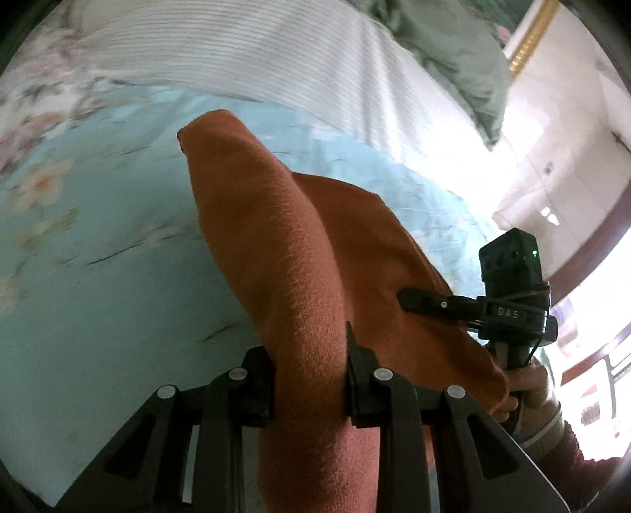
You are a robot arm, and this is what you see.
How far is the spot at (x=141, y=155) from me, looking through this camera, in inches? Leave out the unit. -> 8.8
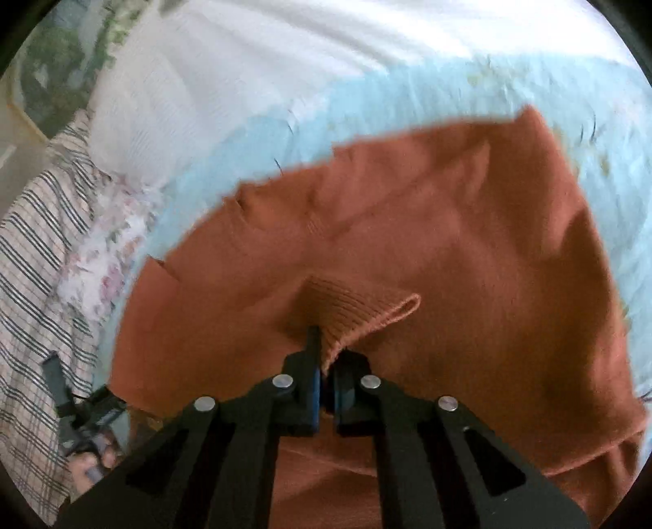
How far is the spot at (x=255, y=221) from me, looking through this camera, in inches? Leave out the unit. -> 9.1
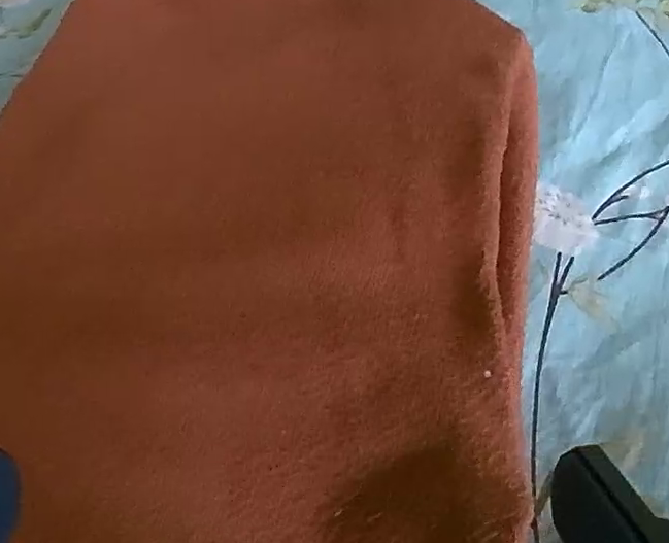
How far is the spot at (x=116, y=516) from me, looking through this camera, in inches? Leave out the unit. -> 6.1
